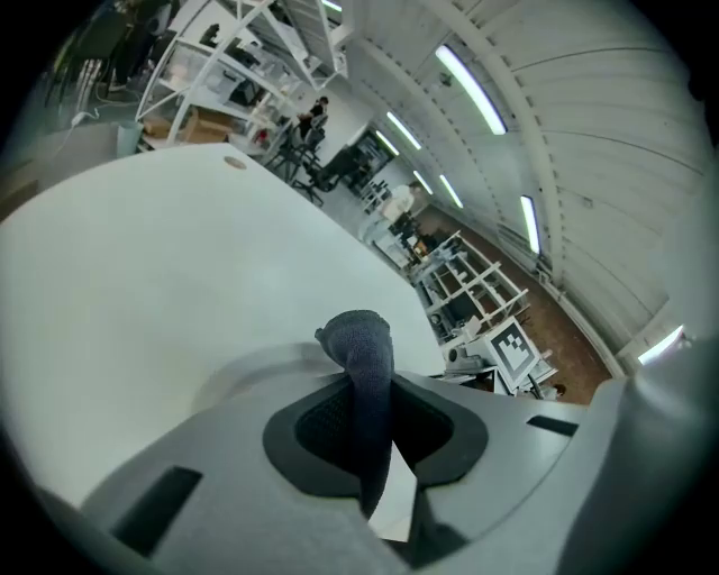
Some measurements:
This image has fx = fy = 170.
depth to the spot at pixel (463, 367) (centimeters)	18.1
which nearer the spot at pixel (487, 197) vs the spot at pixel (275, 198)	spot at pixel (275, 198)
the spot at pixel (246, 388)–the spot at pixel (302, 147) distance (centimeters)	337.5
lens-to-spot at pixel (246, 388) distance (centimeters)	11.7
